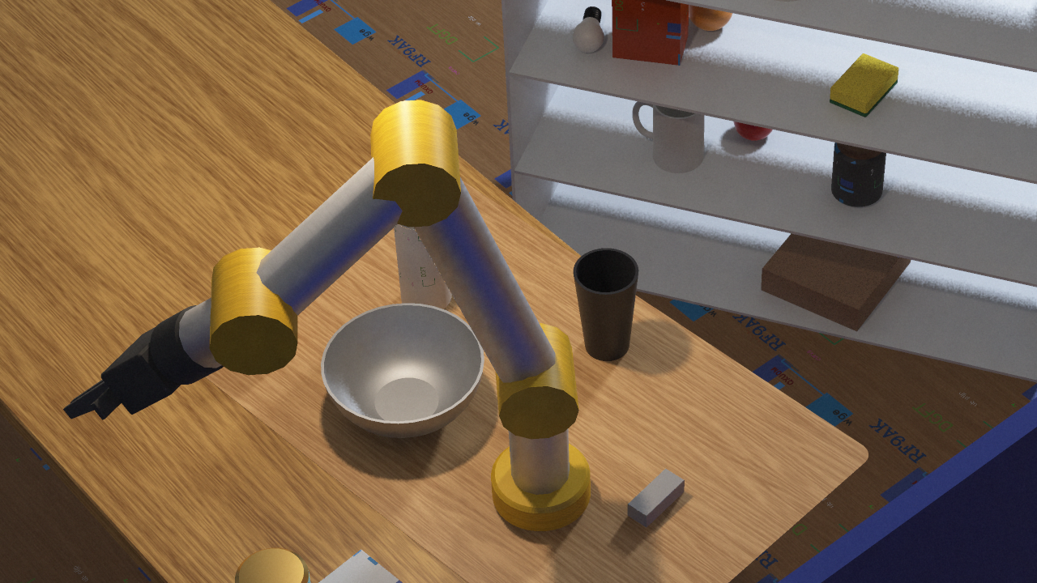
true length of the cup - 12 centimetres.
required jaw opening for the cup - 6 centimetres.
